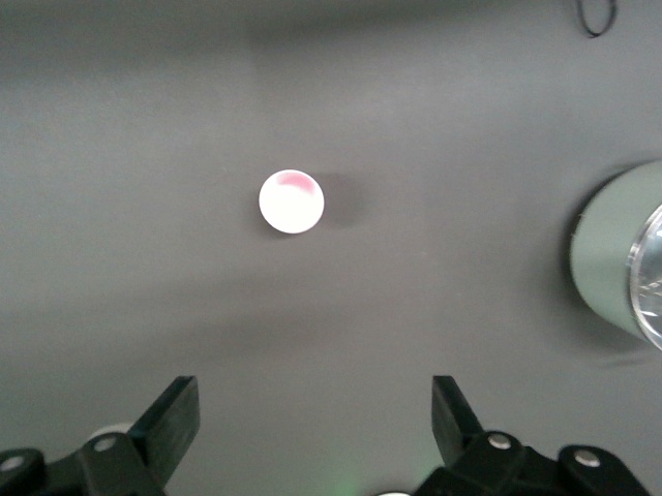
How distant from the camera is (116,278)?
1.935ft

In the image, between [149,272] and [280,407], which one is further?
[280,407]

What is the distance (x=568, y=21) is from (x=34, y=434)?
1008mm

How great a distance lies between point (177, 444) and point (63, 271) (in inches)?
22.47

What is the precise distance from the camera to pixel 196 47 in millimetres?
518

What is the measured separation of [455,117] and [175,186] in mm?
401

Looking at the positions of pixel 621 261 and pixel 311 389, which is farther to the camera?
pixel 311 389

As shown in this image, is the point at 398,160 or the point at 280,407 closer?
the point at 398,160

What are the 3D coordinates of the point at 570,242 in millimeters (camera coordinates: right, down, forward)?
(354, -11, 595)

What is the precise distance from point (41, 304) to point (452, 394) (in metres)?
0.667

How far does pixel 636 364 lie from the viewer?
2.124 ft

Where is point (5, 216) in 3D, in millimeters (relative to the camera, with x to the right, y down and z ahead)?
(-466, -47, 563)

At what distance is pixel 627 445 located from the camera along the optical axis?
2.250 feet

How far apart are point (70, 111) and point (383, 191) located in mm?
438

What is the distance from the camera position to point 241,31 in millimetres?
515

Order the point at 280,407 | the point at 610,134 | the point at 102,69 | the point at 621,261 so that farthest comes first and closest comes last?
1. the point at 280,407
2. the point at 610,134
3. the point at 102,69
4. the point at 621,261

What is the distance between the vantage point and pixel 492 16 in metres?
0.519

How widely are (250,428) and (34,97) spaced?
577 millimetres

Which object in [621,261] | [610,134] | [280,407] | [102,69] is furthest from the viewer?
[280,407]

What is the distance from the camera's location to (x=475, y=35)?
1.720 ft

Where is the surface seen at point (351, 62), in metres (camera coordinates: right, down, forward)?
(0.023, -0.248, 0.528)

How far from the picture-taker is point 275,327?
24.20 inches

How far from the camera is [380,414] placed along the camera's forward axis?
657 millimetres
